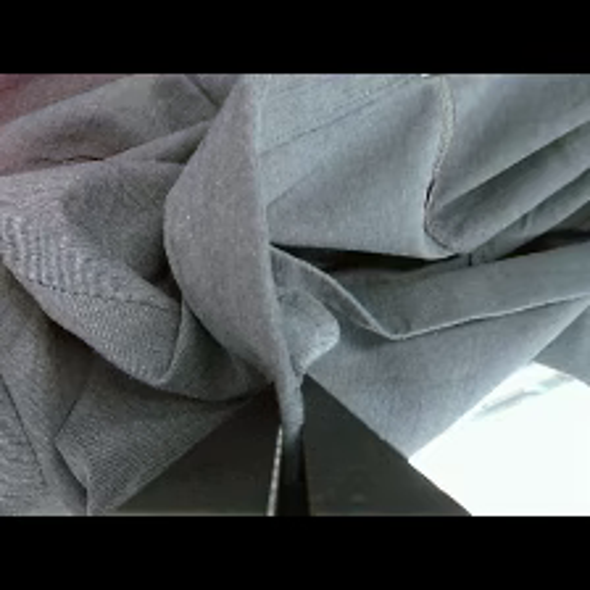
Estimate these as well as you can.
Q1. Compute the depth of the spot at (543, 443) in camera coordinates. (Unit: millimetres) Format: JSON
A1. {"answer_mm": 365}

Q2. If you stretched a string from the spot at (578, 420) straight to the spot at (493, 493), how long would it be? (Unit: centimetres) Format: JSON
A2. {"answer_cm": 6.6}

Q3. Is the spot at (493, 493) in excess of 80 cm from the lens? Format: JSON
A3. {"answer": false}

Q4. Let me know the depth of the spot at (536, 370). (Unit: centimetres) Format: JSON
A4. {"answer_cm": 35.1}

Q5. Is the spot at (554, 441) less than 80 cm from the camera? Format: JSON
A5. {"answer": true}

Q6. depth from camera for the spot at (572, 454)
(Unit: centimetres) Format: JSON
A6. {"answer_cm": 37.3}

